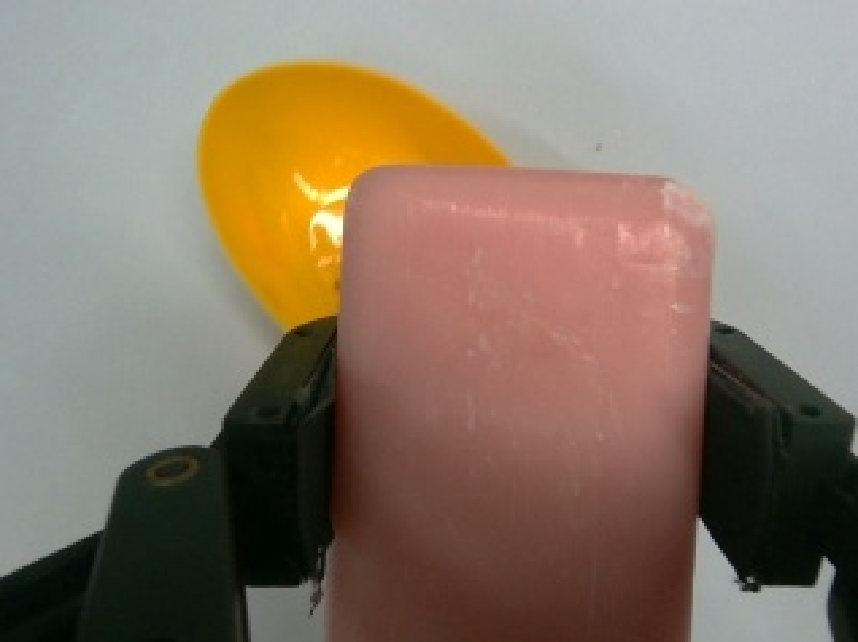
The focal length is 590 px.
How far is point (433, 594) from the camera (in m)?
0.07
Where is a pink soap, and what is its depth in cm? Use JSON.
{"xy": [524, 316], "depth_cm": 6.4}
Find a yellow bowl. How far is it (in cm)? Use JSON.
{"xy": [308, 122], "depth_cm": 16.9}
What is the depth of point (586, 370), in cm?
6.4
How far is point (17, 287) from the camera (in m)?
0.20
